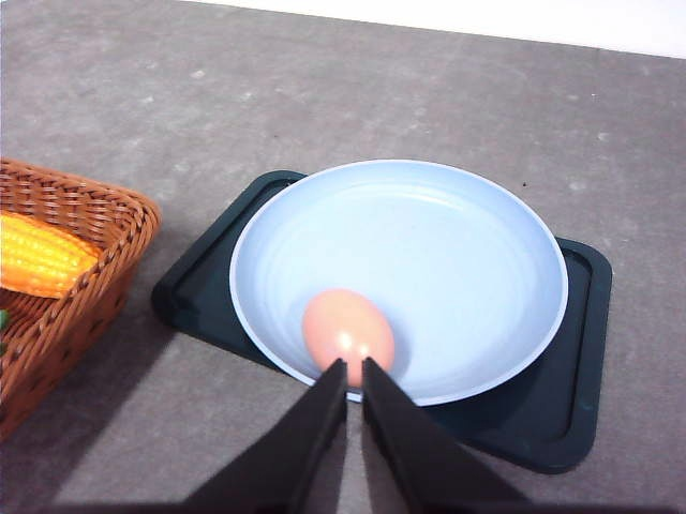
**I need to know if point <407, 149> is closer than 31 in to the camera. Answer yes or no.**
yes

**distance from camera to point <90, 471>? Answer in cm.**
Estimated at 23.8 cm.

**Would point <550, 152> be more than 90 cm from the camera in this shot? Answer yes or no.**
no

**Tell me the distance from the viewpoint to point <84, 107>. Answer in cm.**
Maybe 48.9 cm.

